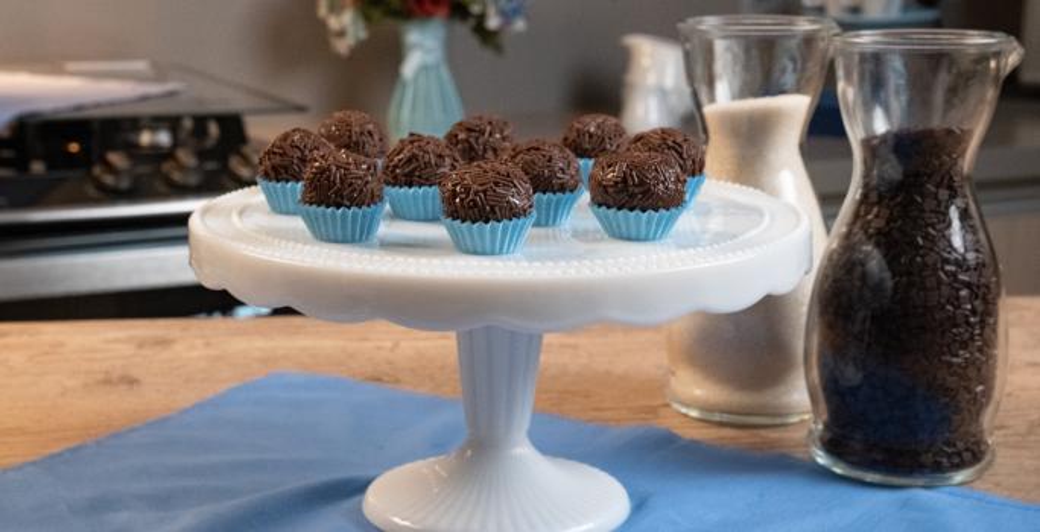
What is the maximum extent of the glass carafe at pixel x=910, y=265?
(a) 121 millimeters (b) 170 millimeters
(b)
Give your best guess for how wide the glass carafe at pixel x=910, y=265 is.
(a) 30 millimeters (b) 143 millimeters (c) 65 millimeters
(c)
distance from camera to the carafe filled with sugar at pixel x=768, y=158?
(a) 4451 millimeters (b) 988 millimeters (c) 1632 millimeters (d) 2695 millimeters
(b)
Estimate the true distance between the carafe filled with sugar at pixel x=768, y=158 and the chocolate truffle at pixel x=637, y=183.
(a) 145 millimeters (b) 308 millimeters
(a)
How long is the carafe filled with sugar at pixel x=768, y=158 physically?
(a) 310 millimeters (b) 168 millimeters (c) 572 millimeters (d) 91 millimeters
(b)
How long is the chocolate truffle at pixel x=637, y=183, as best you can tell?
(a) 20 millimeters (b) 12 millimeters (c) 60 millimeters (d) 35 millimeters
(d)
